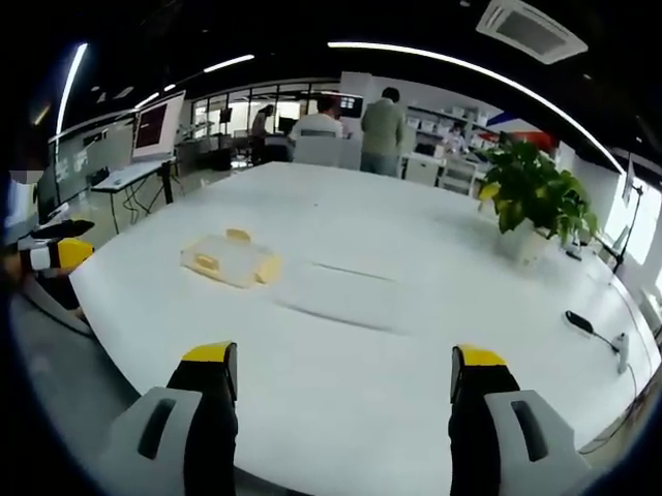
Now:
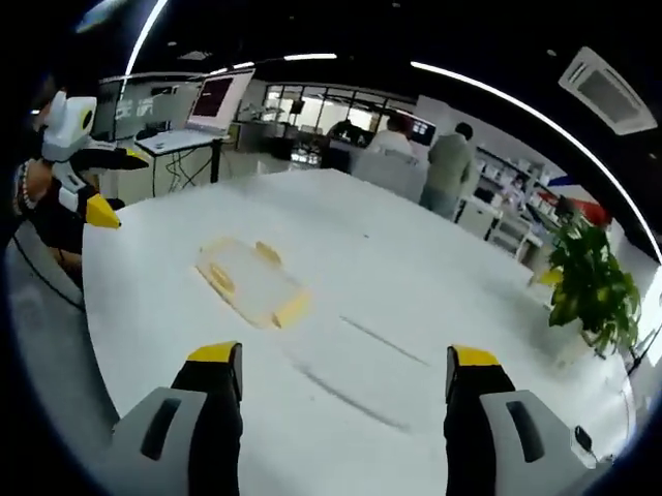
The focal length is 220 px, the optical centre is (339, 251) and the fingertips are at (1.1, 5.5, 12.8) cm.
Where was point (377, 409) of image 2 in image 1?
[361, 321]
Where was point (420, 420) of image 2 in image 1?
[404, 321]
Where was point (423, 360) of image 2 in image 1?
[394, 279]
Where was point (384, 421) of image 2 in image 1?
[369, 327]
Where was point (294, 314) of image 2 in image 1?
[273, 271]
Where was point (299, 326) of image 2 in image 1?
[279, 278]
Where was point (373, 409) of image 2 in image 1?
[358, 321]
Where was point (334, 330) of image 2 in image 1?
[310, 274]
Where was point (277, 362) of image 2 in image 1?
[266, 307]
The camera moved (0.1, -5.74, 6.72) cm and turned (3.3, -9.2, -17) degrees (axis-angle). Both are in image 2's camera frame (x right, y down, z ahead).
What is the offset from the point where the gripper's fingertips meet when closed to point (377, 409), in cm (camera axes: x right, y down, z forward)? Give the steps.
Match in image 1: (361, 321)
Lens distortion: too large to triangulate
Depth ≈ 19.4 cm
Right of the camera ≈ 4.2 cm
Down from the camera ≈ 17.5 cm
From the fingertips = (right, down, depth) - fingertips = (4.2, 17.5, 19.4) - (1.1, 5.5, 12.8) = (3.1, 12.0, 6.6) cm
Between the fingers? no
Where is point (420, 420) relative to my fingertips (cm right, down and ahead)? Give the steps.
Match in image 1: (404, 321)
Lens distortion: too large to triangulate
Depth ≈ 18.6 cm
Right of the camera ≈ 9.4 cm
Down from the camera ≈ 19.6 cm
From the fingertips = (right, down, depth) - fingertips = (9.4, 19.6, 18.6) - (1.1, 5.5, 12.8) = (8.3, 14.1, 5.8) cm
Between the fingers? no
